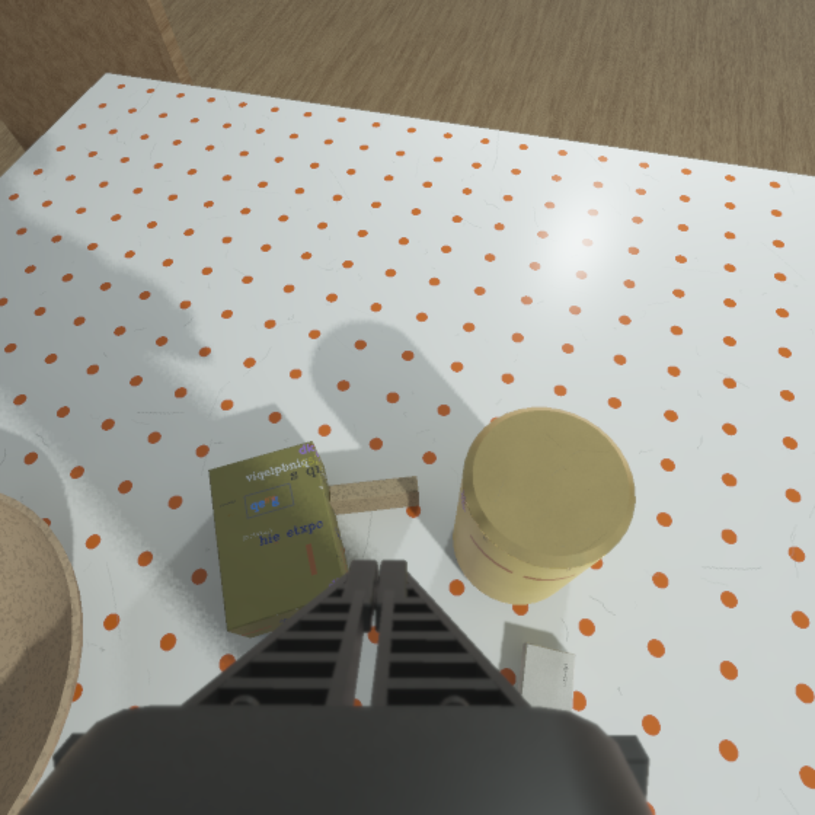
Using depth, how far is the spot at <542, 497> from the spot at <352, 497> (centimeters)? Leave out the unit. 12.7
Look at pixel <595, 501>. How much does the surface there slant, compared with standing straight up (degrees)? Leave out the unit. 90
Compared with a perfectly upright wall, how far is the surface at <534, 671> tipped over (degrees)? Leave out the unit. 90
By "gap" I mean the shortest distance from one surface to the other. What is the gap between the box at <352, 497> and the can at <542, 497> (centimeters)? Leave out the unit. 2.5
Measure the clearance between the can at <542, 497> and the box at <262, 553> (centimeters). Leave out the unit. 6.4
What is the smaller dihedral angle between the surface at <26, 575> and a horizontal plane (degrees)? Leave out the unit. 38
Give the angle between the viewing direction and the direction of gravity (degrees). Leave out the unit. 29
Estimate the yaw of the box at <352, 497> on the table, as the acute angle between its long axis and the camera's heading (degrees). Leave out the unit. 88
